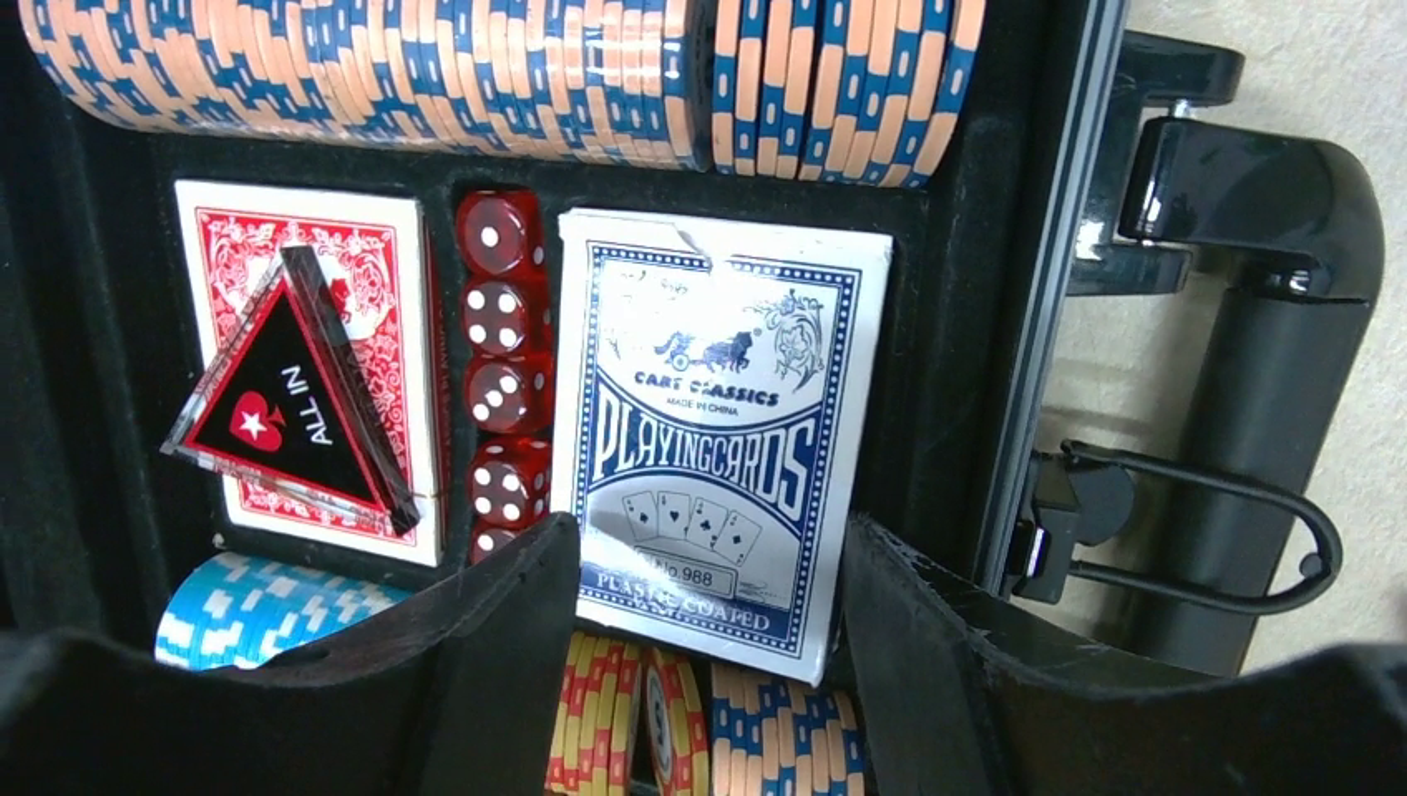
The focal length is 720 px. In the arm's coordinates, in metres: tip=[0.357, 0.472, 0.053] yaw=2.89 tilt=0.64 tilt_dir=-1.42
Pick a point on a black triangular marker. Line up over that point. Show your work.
Black triangular marker: pixel (276, 423)
Spot straight below the gripper: (709, 532)
Offset right in the picture ≈ -0.106 m
Offset up in the picture ≈ 0.016 m
Picture right, in the arm's axes = (cos(yaw), sin(yaw)) = (cos(2.89), sin(2.89)) = (-0.969, 0.249)
Picture up, in the arm's axes = (-sin(yaw), cos(yaw)) = (-0.249, -0.969)
Move = offset right · picture right + offset up · picture up = -0.106 · (-0.969, 0.249) + 0.016 · (-0.249, -0.969) = (0.099, -0.042) m
Target = tip + move = (0.357, 0.472) + (0.099, -0.042) = (0.456, 0.430) m
Distance to move = √(0.099² + (-0.042)²) = 0.108 m
Already lined up (within 0.02 m)? 0.108 ≥ 0.02, so no
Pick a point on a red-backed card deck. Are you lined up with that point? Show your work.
Red-backed card deck: pixel (241, 219)
Spot straight below the gripper: (709, 532)
Offset right in the picture ≈ -0.113 m
Offset up in the picture ≈ 0.064 m
Picture right, in the arm's axes = (cos(yaw), sin(yaw)) = (cos(2.89), sin(2.89)) = (-0.969, 0.249)
Picture up, in the arm's axes = (-sin(yaw), cos(yaw)) = (-0.249, -0.969)
Move = offset right · picture right + offset up · picture up = -0.113 · (-0.969, 0.249) + 0.064 · (-0.249, -0.969) = (0.094, -0.090) m
Target = tip + move = (0.357, 0.472) + (0.094, -0.090) = (0.451, 0.382) m
Distance to move = √(0.094² + (-0.090)²) = 0.130 m
Lined up (within 0.02 m)? 0.130 ≥ 0.02, so no
